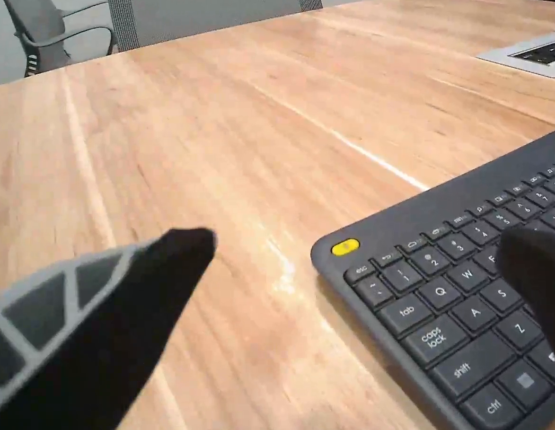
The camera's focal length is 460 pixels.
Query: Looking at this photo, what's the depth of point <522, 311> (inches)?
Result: I'd say 7.8 in.
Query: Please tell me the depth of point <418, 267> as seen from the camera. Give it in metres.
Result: It's about 0.229 m away.
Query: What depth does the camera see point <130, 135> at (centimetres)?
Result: Point <130, 135> sits about 46.6 cm away.
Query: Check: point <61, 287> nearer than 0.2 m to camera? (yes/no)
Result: Yes
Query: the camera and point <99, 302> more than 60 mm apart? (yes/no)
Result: Yes
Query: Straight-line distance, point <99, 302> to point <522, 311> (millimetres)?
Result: About 181 mm, straight-line.
